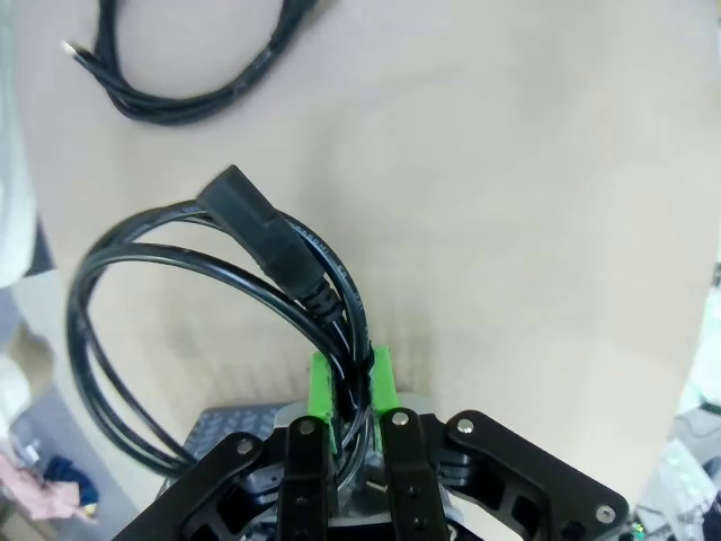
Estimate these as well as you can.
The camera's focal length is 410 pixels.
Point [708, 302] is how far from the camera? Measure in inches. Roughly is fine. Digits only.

12

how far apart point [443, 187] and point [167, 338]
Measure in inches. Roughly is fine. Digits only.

10

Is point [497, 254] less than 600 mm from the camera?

yes

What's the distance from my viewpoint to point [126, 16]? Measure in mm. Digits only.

208

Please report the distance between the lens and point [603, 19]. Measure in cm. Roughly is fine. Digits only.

21

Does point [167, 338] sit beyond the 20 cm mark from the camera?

yes

